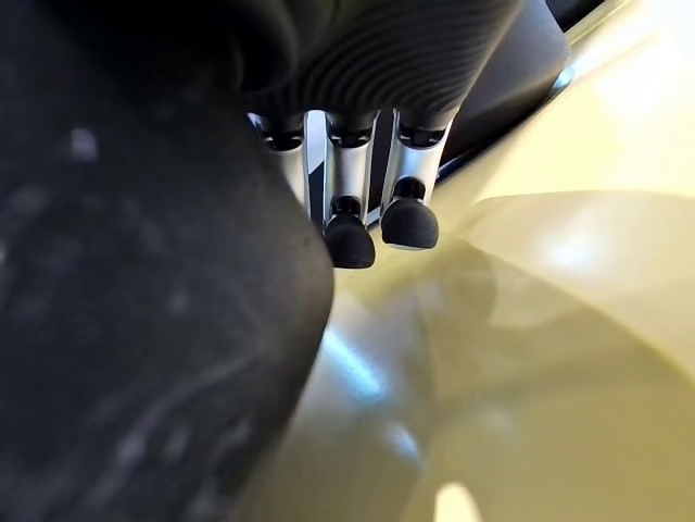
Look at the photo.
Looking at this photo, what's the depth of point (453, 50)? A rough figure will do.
I'd estimate 7 centimetres.
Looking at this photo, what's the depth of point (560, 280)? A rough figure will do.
I'd estimate 16 centimetres.
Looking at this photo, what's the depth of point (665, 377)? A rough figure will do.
I'd estimate 12 centimetres.
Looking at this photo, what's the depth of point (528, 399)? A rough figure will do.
I'd estimate 15 centimetres.
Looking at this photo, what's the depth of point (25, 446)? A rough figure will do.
I'd estimate 4 centimetres.
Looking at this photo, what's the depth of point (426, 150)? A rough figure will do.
I'd estimate 12 centimetres.
